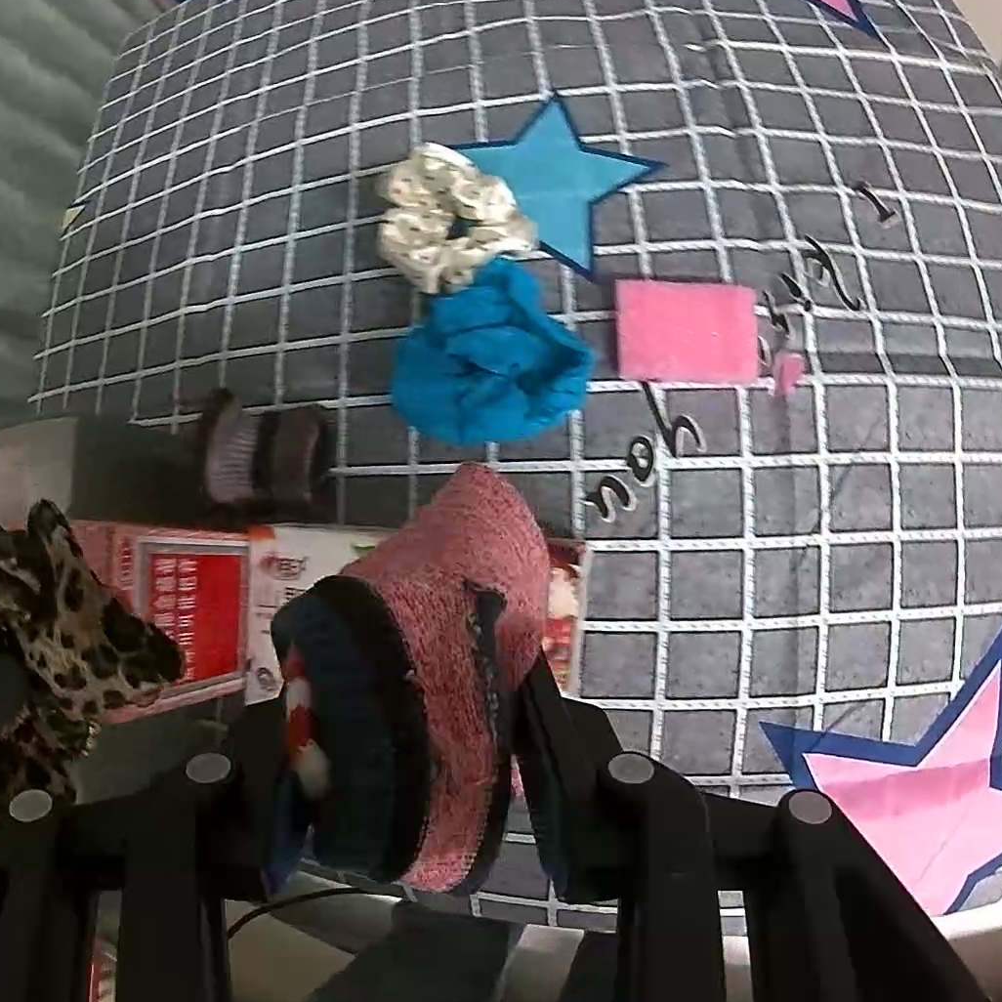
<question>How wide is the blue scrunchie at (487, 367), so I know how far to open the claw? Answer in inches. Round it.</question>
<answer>Approximately 3 inches.</answer>
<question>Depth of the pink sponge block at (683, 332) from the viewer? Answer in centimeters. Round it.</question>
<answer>Approximately 26 centimeters.</answer>
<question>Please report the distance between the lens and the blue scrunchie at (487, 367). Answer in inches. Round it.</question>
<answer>Approximately 11 inches.</answer>
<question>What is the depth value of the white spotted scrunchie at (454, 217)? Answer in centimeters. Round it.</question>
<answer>Approximately 30 centimeters.</answer>
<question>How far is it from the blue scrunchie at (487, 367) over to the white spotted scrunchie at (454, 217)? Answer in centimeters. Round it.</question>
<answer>Approximately 10 centimeters.</answer>
